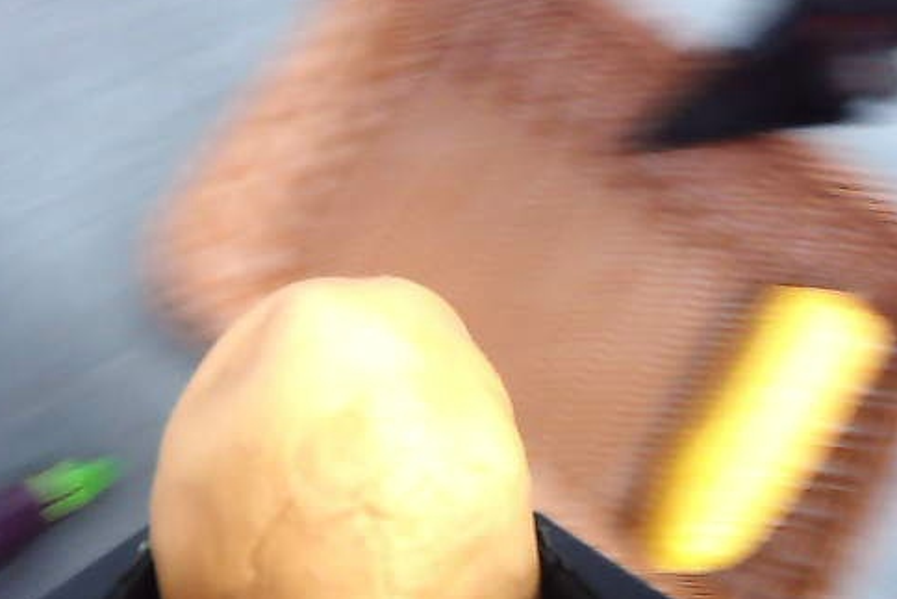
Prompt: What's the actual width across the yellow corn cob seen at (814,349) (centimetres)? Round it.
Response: 6 centimetres

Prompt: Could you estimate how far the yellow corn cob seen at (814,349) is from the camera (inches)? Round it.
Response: 14 inches

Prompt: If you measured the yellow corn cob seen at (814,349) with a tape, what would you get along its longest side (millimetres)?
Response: 139 millimetres

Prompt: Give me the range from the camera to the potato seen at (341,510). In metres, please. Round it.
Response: 0.09 metres

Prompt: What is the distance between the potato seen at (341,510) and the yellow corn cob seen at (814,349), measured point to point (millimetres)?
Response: 333 millimetres

